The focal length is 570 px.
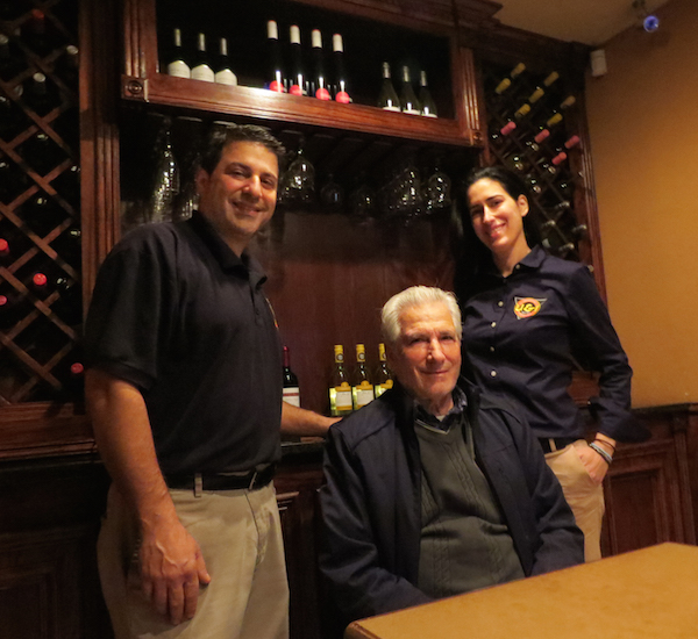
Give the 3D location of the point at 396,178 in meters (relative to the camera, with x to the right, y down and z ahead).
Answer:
(0.17, -0.50, 2.01)

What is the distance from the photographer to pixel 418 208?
2086 millimetres

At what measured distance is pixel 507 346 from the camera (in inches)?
56.9

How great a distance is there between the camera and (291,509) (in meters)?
1.44

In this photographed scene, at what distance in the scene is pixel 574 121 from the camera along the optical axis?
245 cm

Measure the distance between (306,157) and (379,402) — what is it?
1043 millimetres

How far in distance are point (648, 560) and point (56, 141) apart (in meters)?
1.62

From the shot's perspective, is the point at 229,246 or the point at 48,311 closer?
the point at 229,246

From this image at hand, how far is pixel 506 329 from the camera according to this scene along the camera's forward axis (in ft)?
4.76

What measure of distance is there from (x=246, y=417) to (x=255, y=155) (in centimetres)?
55

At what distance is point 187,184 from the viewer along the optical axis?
1.79 m

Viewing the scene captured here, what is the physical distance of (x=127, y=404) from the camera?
90 cm

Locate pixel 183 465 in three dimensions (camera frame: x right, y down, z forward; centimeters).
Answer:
(-29, 25, 98)

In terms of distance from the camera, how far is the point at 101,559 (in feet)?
3.63

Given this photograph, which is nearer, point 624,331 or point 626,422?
point 626,422

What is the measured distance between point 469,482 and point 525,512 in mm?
124

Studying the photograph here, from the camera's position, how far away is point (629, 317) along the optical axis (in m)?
2.33

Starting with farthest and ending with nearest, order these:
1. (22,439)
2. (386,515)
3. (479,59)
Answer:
1. (479,59)
2. (22,439)
3. (386,515)

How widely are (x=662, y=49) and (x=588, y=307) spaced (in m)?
1.39

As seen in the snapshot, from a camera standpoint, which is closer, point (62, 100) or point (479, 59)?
point (62, 100)

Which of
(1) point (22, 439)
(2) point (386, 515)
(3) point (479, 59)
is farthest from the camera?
(3) point (479, 59)

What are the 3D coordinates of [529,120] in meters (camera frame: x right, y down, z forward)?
(0.75, -0.82, 2.35)

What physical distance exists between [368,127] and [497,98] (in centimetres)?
75
